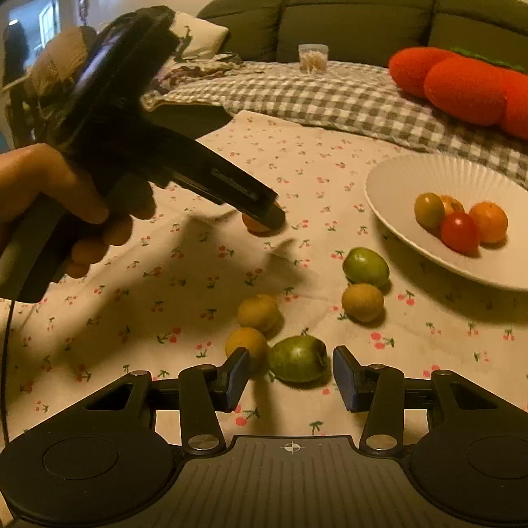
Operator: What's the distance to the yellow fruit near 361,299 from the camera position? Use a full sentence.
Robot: The yellow fruit near 361,299 appears at a camera distance of 7.6 inches.
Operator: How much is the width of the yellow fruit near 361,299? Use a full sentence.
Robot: A grasp on the yellow fruit near 361,299 requires a jaw opening of about 1.1 inches.
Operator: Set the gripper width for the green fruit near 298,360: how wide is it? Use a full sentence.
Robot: The true width of the green fruit near 298,360 is 1.3 inches.
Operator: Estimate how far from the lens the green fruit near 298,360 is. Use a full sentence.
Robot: The depth at the green fruit near 298,360 is 6.4 inches.
